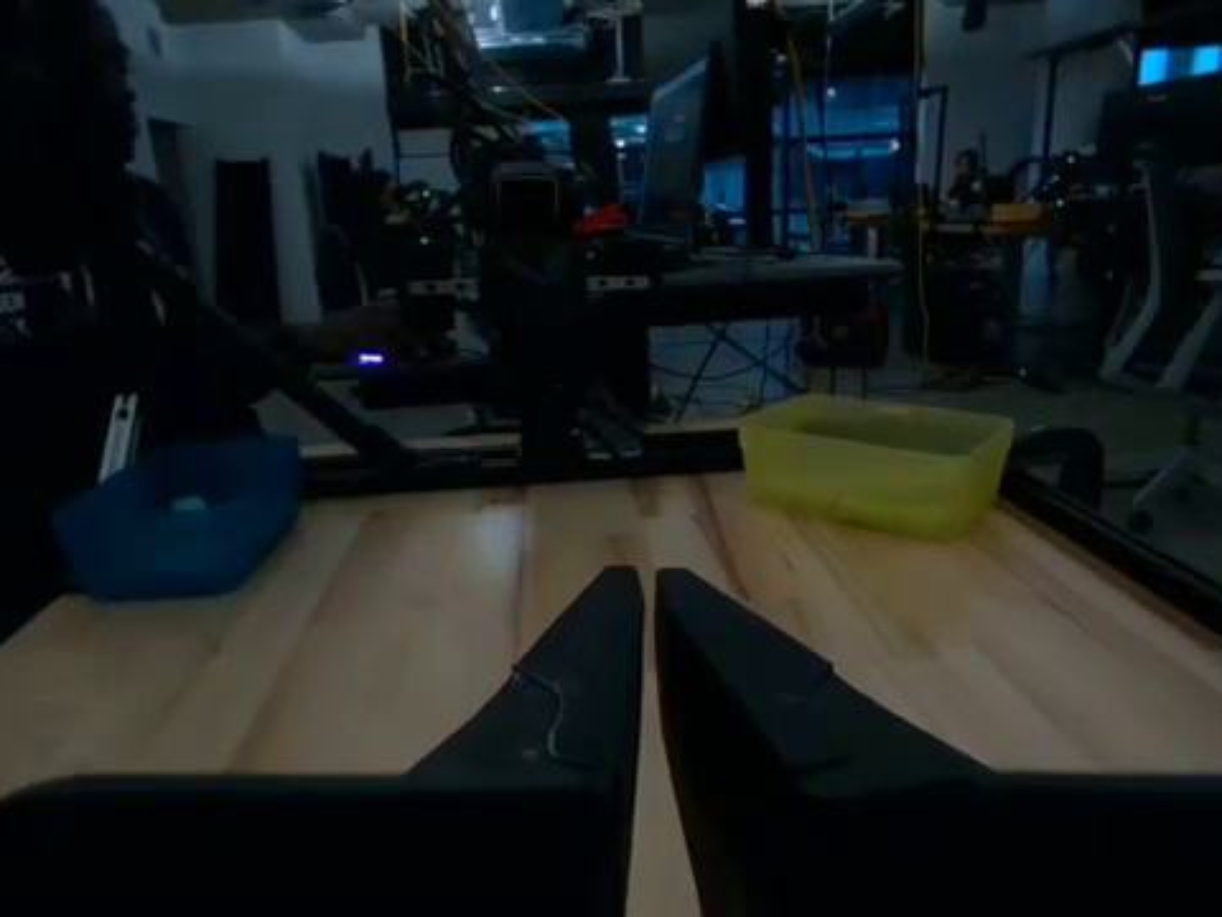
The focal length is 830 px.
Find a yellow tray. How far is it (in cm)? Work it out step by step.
Position in the image: (871, 462)
Endpoints: (742, 444), (996, 482)
Apparent size = √((996 - 742)² + (482 - 444)²) = 257 px
Actual size ≈ 19.0 cm
Depth = focal length × actual size / apparent size = 830 × 19.0 / 257 = 61.4 cm
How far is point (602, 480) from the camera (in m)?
0.764
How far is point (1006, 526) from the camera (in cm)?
60.8
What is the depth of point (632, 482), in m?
0.752
